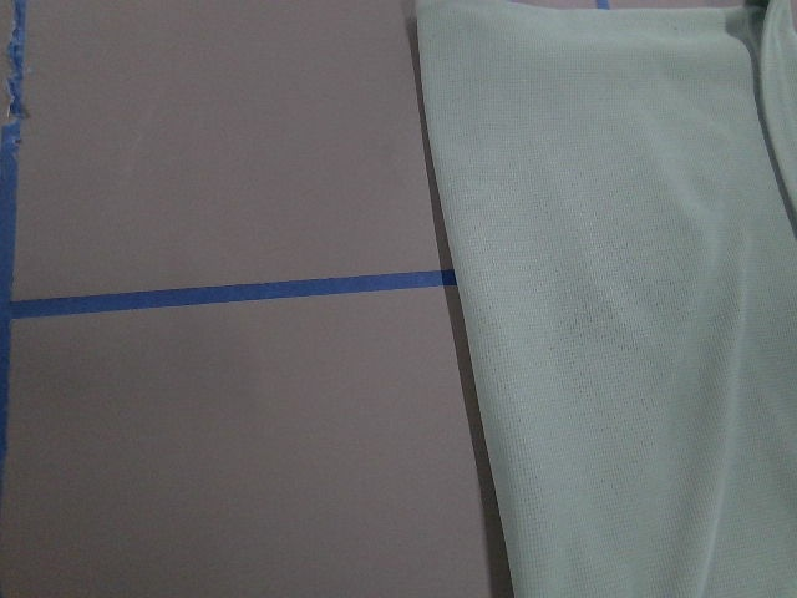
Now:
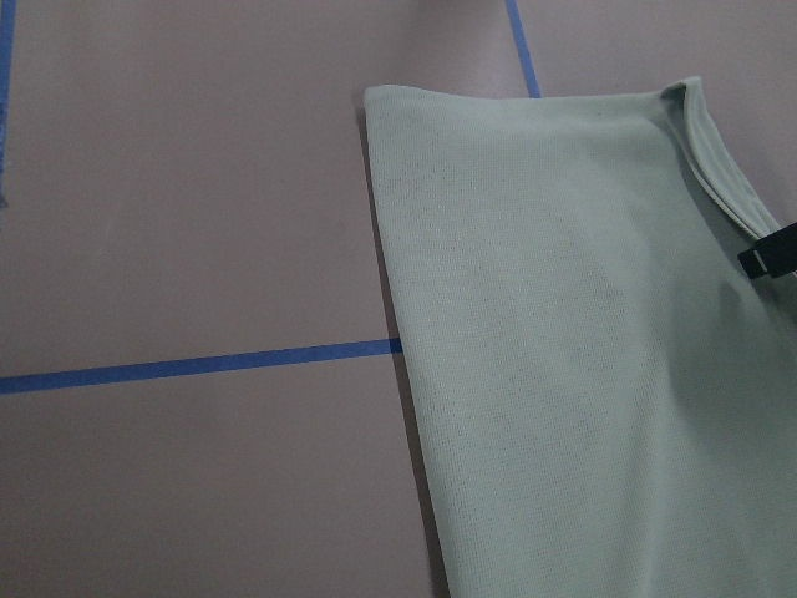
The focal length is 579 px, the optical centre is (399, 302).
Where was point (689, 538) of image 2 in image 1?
[761, 489]
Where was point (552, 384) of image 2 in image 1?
[618, 322]
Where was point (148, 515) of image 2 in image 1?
[188, 448]
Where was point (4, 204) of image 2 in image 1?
[25, 115]
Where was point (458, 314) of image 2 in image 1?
[518, 244]
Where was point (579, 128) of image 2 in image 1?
[652, 43]
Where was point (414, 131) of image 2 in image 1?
[470, 42]
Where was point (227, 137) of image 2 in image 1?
[265, 45]
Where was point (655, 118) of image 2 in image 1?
[736, 34]
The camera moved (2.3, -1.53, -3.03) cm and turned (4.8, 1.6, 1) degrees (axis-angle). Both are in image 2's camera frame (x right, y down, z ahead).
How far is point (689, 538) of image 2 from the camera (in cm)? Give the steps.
Match in image 1: (761, 489)
Lens distortion: small
With the camera's turn undone = (761, 489) rotated by (-4.8, -1.6, -1) degrees = (753, 534)
Parallax in x = 753 − 689 = 64 px
Pixels from centre = 753 − 399 = 354 px
Depth = (focal length × move right − pixels from centre × move ahead) ÷ parallax = (579 × 2.3 − 354 × (-3.03)) ÷ 64 = (1331.7 − (-1072.62)) ÷ 64 = 2404.32 ÷ 64 = 37.6 cm
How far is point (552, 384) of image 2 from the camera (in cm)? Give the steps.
Match in image 1: (618, 322)
Lens distortion: small
With the camera's turn undone = (618, 322) rotated by (-4.8, -1.6, -1) degrees = (602, 367)
Parallax in x = 602 − 552 = 50 px
Pixels from centre = 602 − 399 = 203 px
Depth = (focal length × move right − pixels from centre × move ahead) ÷ parallax = (579 × 2.3 − 203 × (-3.03)) ÷ 50 = (1331.7 − (-615.09)) ÷ 50 = 1946.79 ÷ 50 = 38.9 cm
